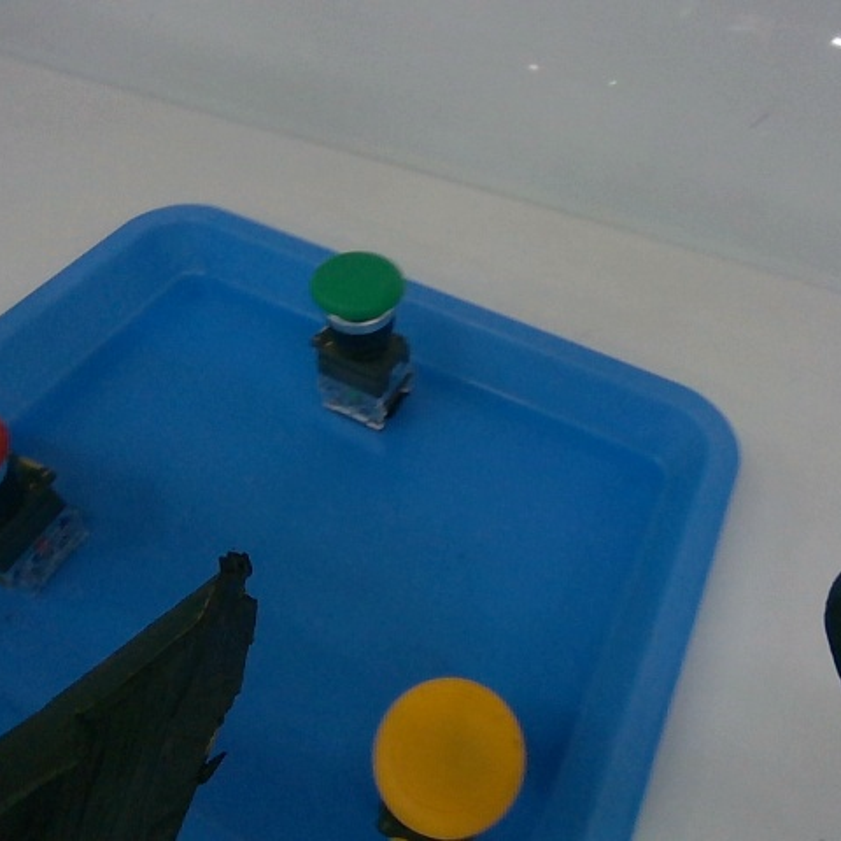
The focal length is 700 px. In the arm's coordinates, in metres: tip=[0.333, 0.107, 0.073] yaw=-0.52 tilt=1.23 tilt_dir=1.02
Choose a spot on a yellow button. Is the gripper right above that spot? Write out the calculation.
Yellow button: pixel (447, 757)
Going straight down, the gripper lands at: (480, 781)
Error right in the image ≈ -0.007 m
Error up in the image ≈ 0.005 m
Image right, in the arm's axes = (cos(yaw), sin(yaw)) = (cos(-0.52), sin(-0.52)) = (0.868, -0.497)
Image up, in the arm's axes = (-sin(yaw), cos(yaw)) = (0.497, 0.868)
Move = error right × image right + error up × image up = -0.007 × (0.868, -0.497) + 0.005 × (0.497, 0.868) = (-0.004, 0.008) m
New position = tip + move = (0.333, 0.107) + (-0.004, 0.008) = (0.329, 0.115) m
Length of the move = √((-0.004)² + 0.008²) = 0.009 m
Lined up (within 0.02 m)? 0.009 < 0.02, so yes
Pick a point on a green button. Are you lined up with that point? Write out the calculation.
Green button: pixel (356, 288)
Going straight down, the gripper lands at: (480, 781)
Error right in the image ≈ -0.052 m
Error up in the image ≈ 0.178 m
Image right, in the arm's axes = (cos(yaw), sin(yaw)) = (cos(-0.52), sin(-0.52)) = (0.868, -0.497)
Image up, in the arm's axes = (-sin(yaw), cos(yaw)) = (0.497, 0.868)
Move = error right × image right + error up × image up = -0.052 × (0.868, -0.497) + 0.178 × (0.497, 0.868) = (0.043, 0.180) m
New position = tip + move = (0.333, 0.107) + (0.043, 0.180) = (0.376, 0.287) m
Length of the move = √(0.043² + 0.180²) = 0.185 m
Lined up (within 0.02 m)? 0.185 ≥ 0.02, so no
